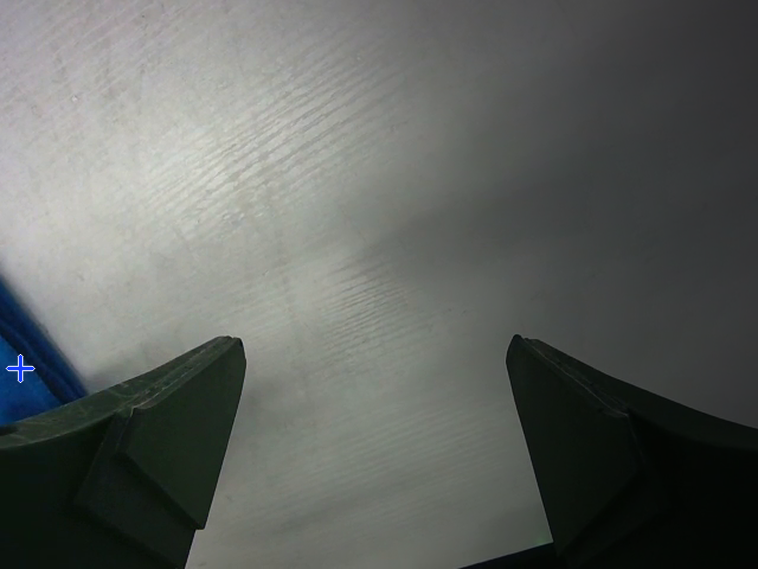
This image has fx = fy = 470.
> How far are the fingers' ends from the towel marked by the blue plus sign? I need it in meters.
0.195 m.
